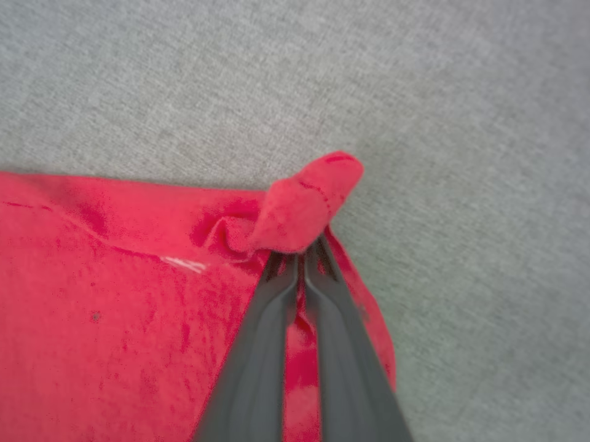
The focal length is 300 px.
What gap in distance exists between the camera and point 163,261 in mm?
112

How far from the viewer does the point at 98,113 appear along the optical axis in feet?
0.36

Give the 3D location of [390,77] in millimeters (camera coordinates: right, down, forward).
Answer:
(35, -53, 110)

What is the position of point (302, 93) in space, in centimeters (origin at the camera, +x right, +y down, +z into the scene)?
(0.3, -4.7, 11.0)

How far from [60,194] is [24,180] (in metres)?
0.02

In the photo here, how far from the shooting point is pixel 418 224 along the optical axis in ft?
0.37

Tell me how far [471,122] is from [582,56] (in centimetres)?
5.5

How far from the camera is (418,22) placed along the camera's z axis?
110mm

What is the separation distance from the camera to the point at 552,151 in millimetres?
112

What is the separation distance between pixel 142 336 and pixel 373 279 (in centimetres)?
9.1

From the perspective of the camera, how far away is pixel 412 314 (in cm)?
11.5

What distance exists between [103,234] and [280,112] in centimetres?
7.9

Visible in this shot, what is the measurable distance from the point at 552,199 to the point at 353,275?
0.273 feet

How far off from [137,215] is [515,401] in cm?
16.6

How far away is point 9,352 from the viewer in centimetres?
11.4

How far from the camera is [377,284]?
0.11m

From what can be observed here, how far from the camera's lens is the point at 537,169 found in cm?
11.2

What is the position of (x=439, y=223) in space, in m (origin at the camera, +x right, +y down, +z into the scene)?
(0.055, 0.001, 0.113)
